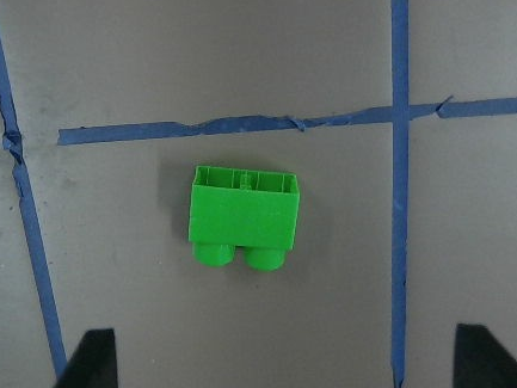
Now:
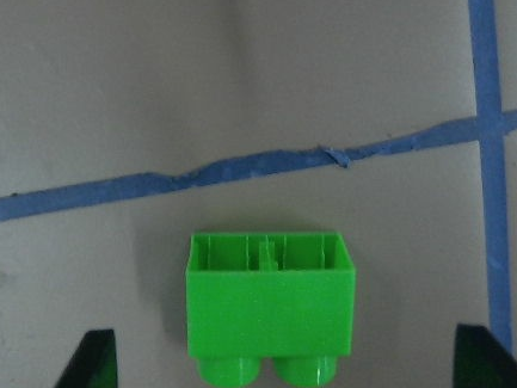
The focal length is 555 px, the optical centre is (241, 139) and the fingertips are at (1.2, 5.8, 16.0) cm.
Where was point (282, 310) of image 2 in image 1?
[251, 216]
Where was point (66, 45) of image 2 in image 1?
[127, 33]
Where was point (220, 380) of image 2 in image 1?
[207, 259]
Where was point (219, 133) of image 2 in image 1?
[221, 100]
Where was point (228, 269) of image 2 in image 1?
[219, 186]
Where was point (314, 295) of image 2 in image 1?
[273, 208]
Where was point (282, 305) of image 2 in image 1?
[251, 212]
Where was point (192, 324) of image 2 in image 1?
[193, 218]
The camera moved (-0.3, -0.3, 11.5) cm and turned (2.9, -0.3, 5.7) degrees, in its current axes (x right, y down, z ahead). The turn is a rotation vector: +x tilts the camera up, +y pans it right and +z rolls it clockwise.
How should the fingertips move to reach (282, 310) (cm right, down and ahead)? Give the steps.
Same point in image 1: (251, 216)
Lens distortion: small
With the camera's turn undone = (251, 216) rotated by (-2.9, 0.3, -5.7) degrees = (263, 243)
Disparity in y = 243 − 310 = -67 px
Pixels from centre = 243 − 139 = 104 px
Depth = (focal length × move down − pixels from centre × move ahead) / disparity = (555 × (-0.3) − 104 × 11.5) / (-67) = (-166.5 − 1196) / (-67) = -1362.5 / (-67) = 20.3 cm
Right of the camera = (x − centre x) × depth / focal length = (282 − 241) × 20.3 / 555 = 1.5 cm
Down from the camera = (y − centre y) × depth / focal length = (310 − 139) × 20.3 / 555 = 6.3 cm
From the fingertips = (right, down, depth) − fingertips = (1.5, 6.3, 20.3) − (1.2, 5.8, 16.0) = (0.3, 0.5, 4.3) cm
Would closing now pinch that exact spot? no
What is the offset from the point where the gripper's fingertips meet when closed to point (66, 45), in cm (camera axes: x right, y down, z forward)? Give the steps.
Same point in image 1: (127, 33)
Lens distortion: small
With the camera's turn undone = (127, 33) rotated by (-2.9, 0.3, -5.7) degrees = (122, 73)
Disparity in x = 122 − 66 = 56 px
Pixels from centre = 122 − 241 = -119 px
Depth = (focal length × move right − pixels from centre × move ahead) / disparity = (555 × (-0.3) − (-119) × 11.5) / 56 = (-166.5 − (-1368.5)) / 56 = 1202 / 56 = 21.5 cm
Right of the camera = (x − centre x) × depth / focal length = (66 − 241) × 21.5 / 555 = -6.8 cm
Down from the camera = (y − centre y) × depth / focal length = (45 − 139) × 21.5 / 555 = -3.6 cm
From the fingertips = (right, down, depth) − fingertips = (-6.8, -3.6, 21.5) − (1.2, 5.8, 16.0) = (-8.0, -9.4, 5.5) cm
Would closing now pinch that exact spot? no
